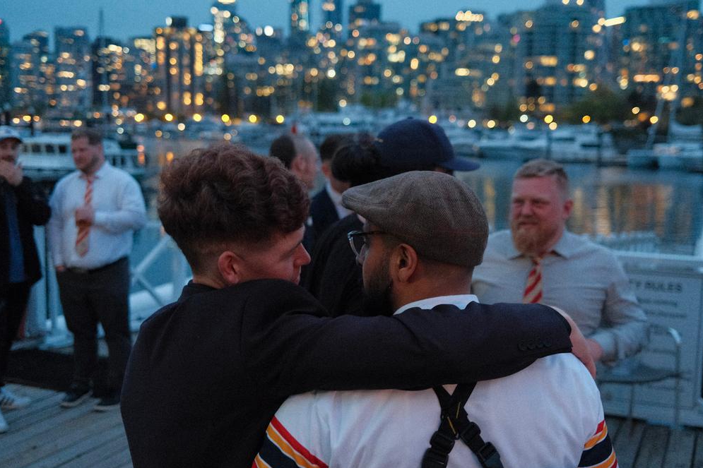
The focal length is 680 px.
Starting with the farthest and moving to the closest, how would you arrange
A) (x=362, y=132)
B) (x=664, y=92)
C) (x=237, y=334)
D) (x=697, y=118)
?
(x=664, y=92) → (x=697, y=118) → (x=362, y=132) → (x=237, y=334)

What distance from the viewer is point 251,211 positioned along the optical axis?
1.31 metres

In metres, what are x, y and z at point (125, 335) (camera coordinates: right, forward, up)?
(-1.59, 4.85, -0.72)

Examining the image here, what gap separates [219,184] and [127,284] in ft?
12.7

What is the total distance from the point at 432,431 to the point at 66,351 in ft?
18.4

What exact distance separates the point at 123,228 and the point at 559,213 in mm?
2975

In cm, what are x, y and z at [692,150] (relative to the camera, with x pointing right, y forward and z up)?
(2509, 4959, 620)

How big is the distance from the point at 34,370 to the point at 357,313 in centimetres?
461

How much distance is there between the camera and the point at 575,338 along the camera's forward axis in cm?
147

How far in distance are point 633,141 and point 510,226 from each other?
6612 cm

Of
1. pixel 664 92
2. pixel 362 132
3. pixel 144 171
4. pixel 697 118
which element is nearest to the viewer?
pixel 362 132

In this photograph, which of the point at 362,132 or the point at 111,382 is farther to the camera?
the point at 111,382

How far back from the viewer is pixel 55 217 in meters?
4.84

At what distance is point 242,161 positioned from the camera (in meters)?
1.33

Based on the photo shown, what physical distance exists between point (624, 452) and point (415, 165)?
2659 millimetres

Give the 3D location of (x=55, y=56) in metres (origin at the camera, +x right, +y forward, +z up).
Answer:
(-3.72, 8.77, 2.23)

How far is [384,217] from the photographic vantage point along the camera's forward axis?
1297 millimetres

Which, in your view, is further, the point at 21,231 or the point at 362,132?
the point at 21,231

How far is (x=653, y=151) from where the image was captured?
53.6 metres

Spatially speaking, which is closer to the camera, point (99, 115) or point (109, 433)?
point (109, 433)

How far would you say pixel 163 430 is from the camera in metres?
1.30

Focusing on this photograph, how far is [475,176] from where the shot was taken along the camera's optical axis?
5080 cm

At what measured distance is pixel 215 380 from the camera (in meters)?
1.23
